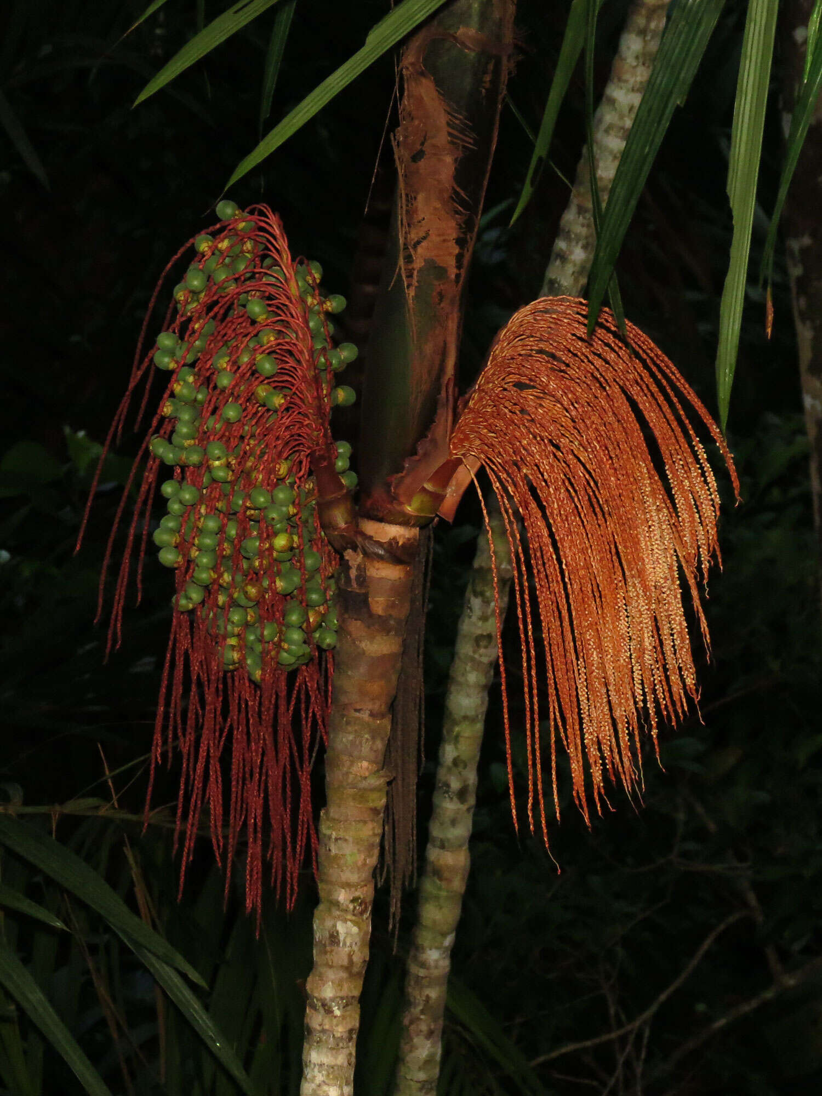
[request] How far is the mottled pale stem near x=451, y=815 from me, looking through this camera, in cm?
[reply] 141.2 cm
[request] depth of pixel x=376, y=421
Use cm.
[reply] 104.9 cm
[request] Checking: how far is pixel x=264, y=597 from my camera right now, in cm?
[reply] 111.8 cm
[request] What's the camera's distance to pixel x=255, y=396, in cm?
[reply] 107.3 cm
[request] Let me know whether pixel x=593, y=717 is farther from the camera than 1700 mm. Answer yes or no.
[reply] No
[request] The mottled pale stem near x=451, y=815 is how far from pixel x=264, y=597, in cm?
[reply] 36.7 cm
